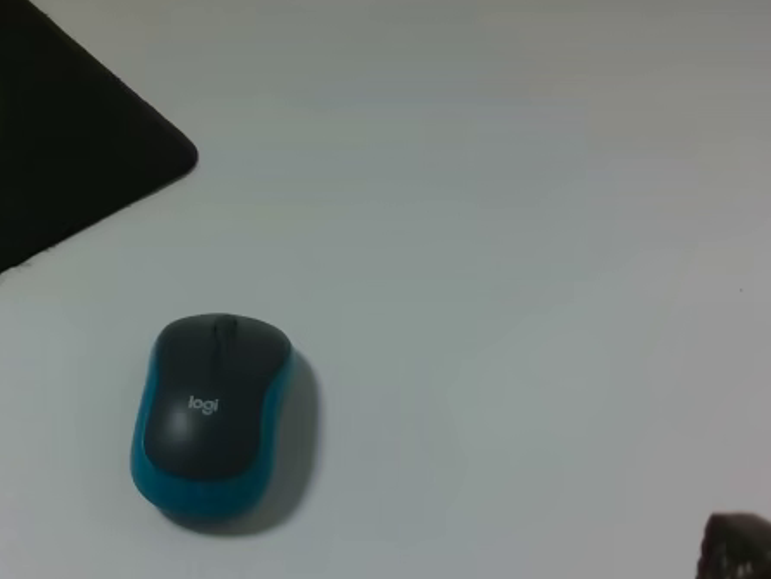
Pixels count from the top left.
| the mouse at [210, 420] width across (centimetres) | 5.2 |
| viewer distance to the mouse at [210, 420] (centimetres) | 38.6 |
